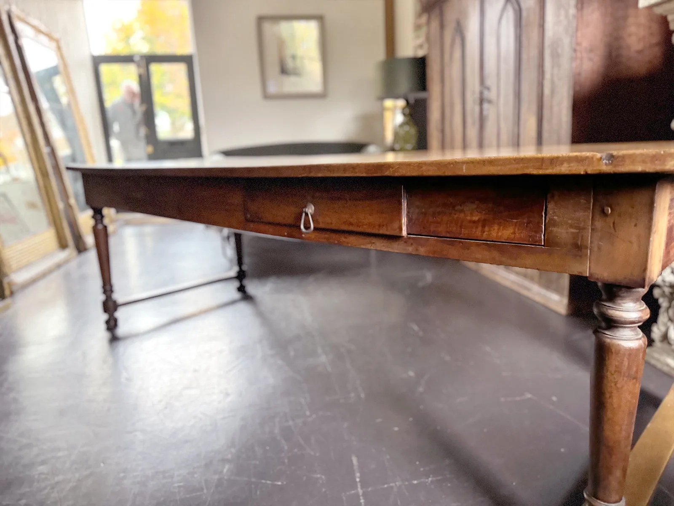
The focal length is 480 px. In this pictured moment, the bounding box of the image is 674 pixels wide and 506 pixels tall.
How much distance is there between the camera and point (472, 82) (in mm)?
2895

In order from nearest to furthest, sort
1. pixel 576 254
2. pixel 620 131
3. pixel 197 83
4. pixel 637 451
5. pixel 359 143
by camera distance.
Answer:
pixel 576 254 → pixel 637 451 → pixel 620 131 → pixel 359 143 → pixel 197 83

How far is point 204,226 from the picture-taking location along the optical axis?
5.09 m

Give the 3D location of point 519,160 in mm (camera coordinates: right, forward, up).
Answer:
(235, 615, 119)

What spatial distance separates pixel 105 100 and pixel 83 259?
317cm

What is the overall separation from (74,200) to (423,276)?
331 centimetres

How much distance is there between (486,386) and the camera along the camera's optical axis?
5.21 feet

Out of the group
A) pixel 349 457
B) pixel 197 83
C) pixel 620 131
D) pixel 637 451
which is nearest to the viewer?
pixel 637 451

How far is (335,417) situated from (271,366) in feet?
1.49

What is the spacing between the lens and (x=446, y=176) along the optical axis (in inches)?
29.2

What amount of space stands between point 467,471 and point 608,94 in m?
1.70

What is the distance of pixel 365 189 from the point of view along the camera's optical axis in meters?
0.88

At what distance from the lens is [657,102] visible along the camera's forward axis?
1.86m

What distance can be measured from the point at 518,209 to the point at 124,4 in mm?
7101

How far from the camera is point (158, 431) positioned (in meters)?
1.43

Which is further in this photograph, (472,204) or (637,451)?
(637,451)

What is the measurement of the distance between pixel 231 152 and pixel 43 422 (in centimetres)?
350

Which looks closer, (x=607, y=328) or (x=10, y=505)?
(x=607, y=328)

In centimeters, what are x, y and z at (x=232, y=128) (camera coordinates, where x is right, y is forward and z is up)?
(-125, 572, 149)

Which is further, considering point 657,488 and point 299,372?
point 299,372

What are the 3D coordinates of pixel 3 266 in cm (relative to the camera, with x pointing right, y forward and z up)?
(-201, 288, -8)

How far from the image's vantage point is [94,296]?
9.36ft

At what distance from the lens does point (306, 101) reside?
5.76 meters
